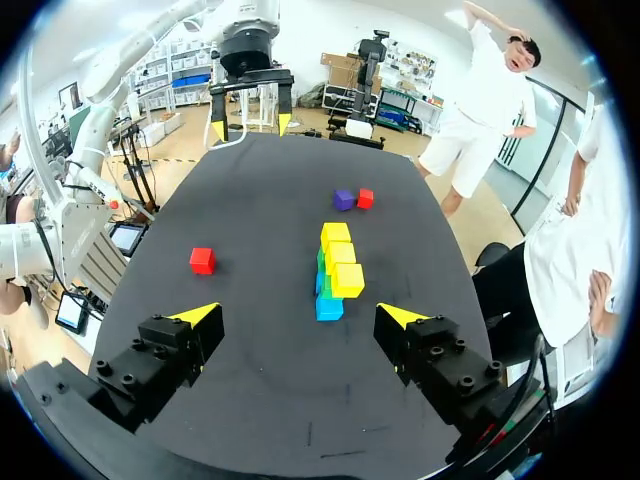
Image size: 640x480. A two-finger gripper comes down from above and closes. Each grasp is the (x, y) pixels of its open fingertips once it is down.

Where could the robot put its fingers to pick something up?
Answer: [[352, 199], [374, 204]]

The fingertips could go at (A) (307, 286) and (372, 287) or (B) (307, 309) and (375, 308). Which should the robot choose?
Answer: A

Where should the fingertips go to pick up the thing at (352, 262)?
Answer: [[309, 278], [359, 258]]

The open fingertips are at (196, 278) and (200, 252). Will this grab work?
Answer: Yes

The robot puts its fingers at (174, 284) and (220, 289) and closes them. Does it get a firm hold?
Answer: No

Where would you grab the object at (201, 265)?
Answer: [[183, 262], [227, 266]]

